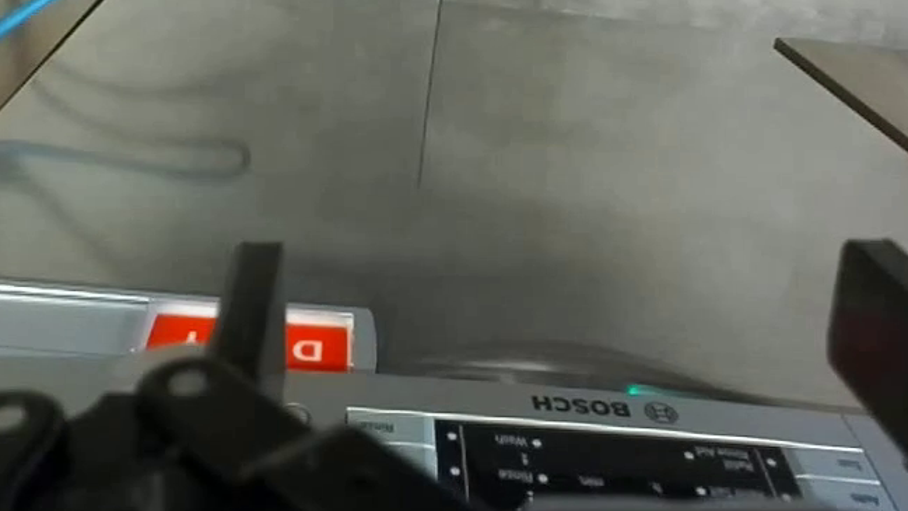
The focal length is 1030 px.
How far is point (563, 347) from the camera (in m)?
0.428
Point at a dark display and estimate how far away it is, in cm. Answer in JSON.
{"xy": [507, 465], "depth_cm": 34.2}
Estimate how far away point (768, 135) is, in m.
0.698
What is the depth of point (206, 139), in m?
0.600
